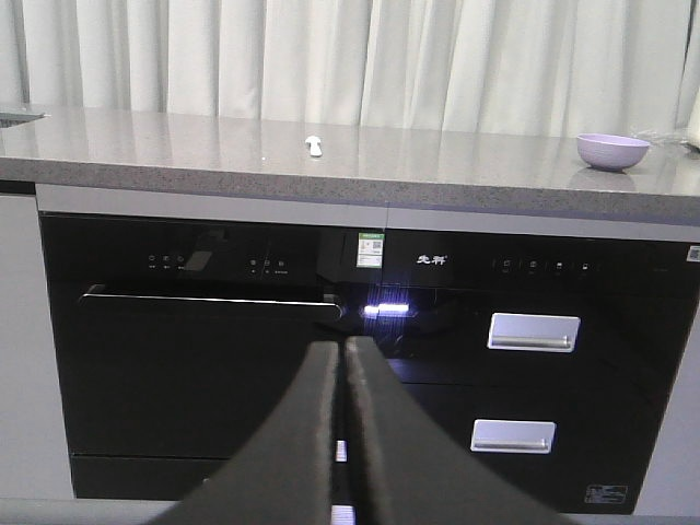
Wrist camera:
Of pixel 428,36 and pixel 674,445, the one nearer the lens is pixel 674,445.
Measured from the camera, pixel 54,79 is 1.49m away.
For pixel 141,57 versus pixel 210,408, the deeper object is pixel 141,57.
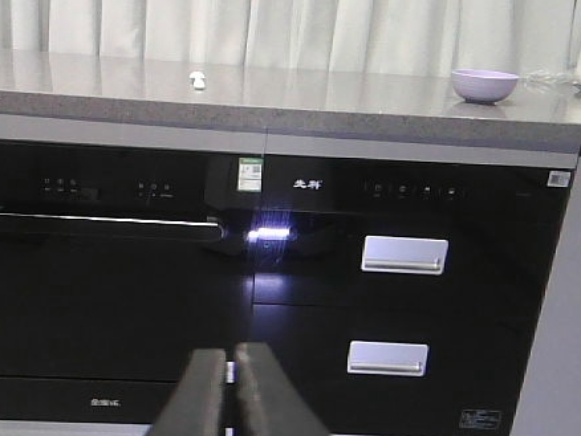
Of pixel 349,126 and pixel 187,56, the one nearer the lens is pixel 349,126.
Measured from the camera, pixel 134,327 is 1.31m away.
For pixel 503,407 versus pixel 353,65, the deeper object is pixel 353,65.
